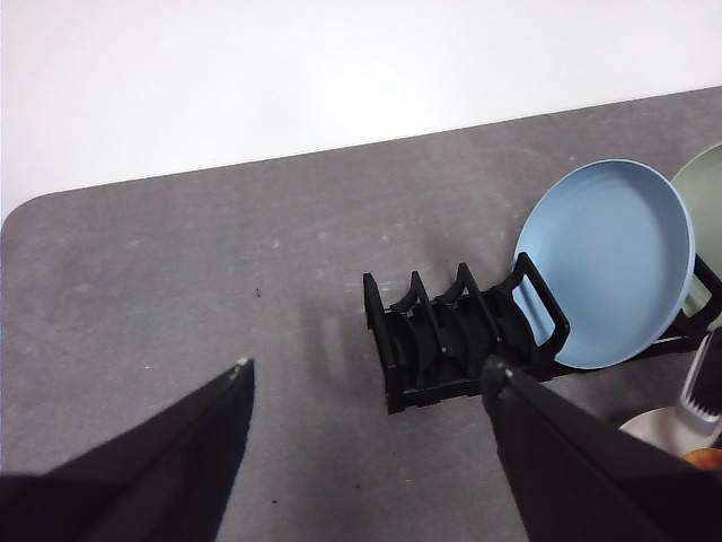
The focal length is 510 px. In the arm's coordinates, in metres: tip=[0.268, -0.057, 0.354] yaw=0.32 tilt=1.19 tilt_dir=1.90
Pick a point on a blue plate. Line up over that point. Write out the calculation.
Blue plate: pixel (607, 237)
Going straight down, the gripper lands: below the image
Error right in the image ≈ 0.224 m
Error up in the image ≈ 0.313 m
Image right, in the arm's axes = (cos(yaw), sin(yaw)) = (cos(0.32), sin(0.32)) = (0.949, 0.315)
Image up, in the arm's axes = (-sin(yaw), cos(yaw)) = (-0.315, 0.949)
Move = error right × image right + error up × image up = 0.224 × (0.949, 0.315) + 0.313 × (-0.315, 0.949) = (0.114, 0.368) m
New position = tip + move = (0.268, -0.057) + (0.114, 0.368) = (0.382, 0.311) m
Length of the move = √(0.114² + 0.368²) = 0.385 m
Already lined up (within 0.02 m)? 0.385 ≥ 0.02, so no
